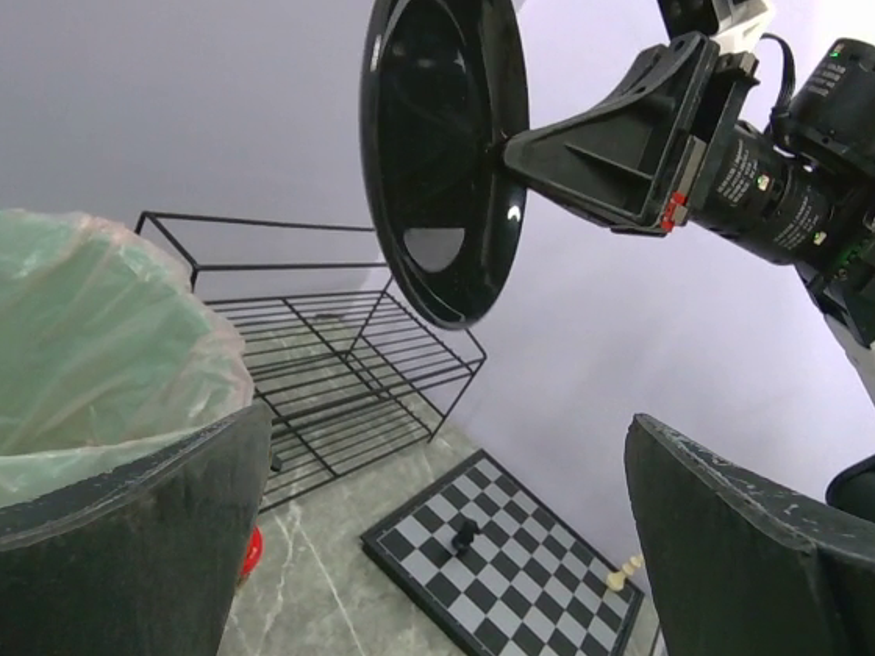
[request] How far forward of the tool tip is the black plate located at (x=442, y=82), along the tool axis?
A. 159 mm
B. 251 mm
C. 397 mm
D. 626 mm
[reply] A
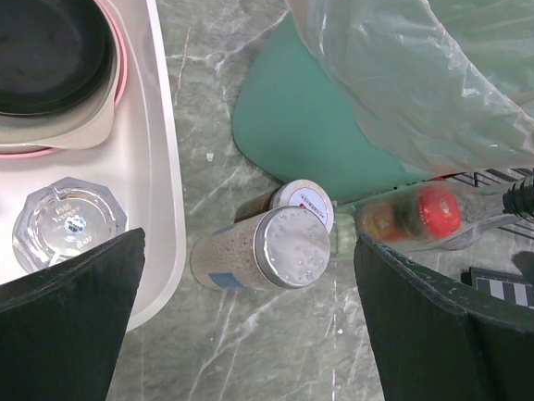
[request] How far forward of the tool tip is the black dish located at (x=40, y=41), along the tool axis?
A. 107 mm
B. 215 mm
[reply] B
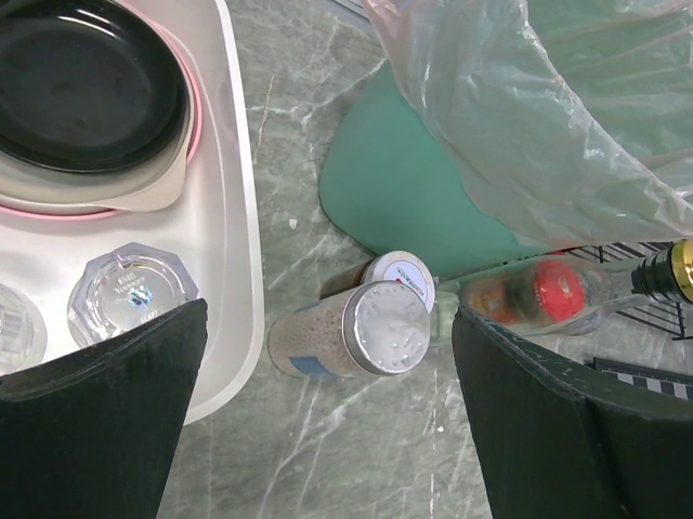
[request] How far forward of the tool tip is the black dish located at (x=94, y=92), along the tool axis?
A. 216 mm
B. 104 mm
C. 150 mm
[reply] A
